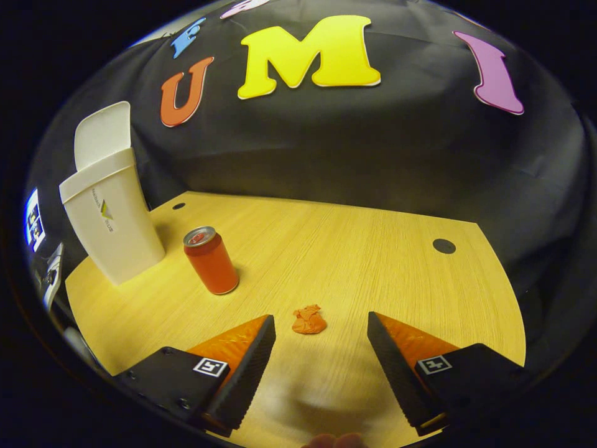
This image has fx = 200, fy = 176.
**Which is further into the scene, the wooden table at (358, 249) or the can at (210, 260)?**
The wooden table.

**Check whether point (318, 353) lies at a greater depth than the small crumpled orange paper at (309, 320).**
No.

**For this image, determine the depth of point (408, 193).**
42.9cm.

**Depth reading at point (388, 152)?**
37.5cm.

**Tell me the distance between the small crumpled orange paper at (309, 320) and the wooden table at (358, 249).**
19.3cm.

**For this image, determine the depth of point (435, 234).**
37.9cm.

**What's the distance to point (200, 187) from the camera position?**
65.8cm.

